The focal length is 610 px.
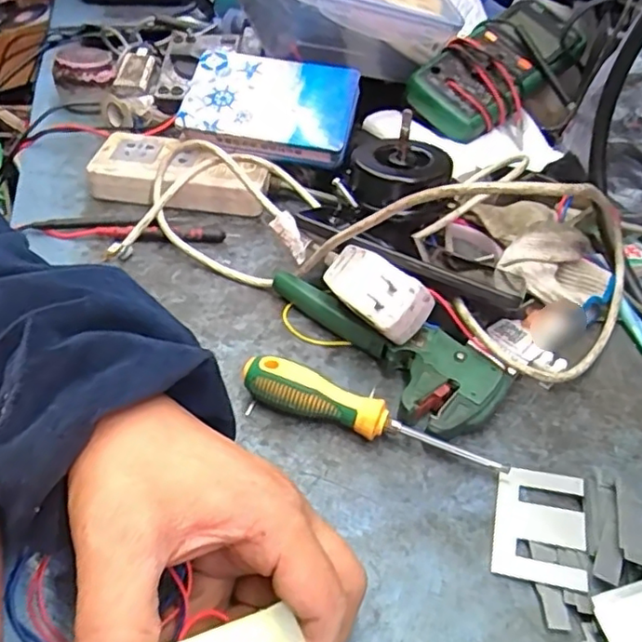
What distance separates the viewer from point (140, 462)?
0.231 meters

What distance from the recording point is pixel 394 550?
0.307 meters

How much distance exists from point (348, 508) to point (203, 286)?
20.6 cm

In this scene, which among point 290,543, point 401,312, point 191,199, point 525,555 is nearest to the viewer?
point 290,543

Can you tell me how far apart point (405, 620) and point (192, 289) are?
0.867ft

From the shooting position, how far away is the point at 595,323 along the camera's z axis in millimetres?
449

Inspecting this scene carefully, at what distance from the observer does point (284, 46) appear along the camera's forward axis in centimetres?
55.3

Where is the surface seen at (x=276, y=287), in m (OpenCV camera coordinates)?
(-0.032, -0.025, 0.442)

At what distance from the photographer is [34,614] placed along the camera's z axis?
10.67 inches

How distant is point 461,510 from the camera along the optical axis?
327mm

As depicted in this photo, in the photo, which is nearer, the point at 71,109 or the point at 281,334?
the point at 281,334

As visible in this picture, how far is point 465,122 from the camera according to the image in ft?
1.941

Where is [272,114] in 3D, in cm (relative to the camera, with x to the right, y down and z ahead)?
(-4.2, -17.9, 52.9)

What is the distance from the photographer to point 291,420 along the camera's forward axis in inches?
14.33

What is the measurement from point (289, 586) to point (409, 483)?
12.2 centimetres

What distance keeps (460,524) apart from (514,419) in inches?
3.39

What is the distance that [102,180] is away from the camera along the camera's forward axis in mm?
517

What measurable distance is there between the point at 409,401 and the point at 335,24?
1.211ft

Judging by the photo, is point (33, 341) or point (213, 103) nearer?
point (33, 341)

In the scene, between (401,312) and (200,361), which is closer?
(200,361)

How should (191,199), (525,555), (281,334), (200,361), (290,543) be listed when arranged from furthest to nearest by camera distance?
1. (191,199)
2. (281,334)
3. (525,555)
4. (200,361)
5. (290,543)

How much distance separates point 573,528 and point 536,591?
40mm

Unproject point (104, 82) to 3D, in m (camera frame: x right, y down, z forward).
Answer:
(-0.229, -0.252, 0.645)
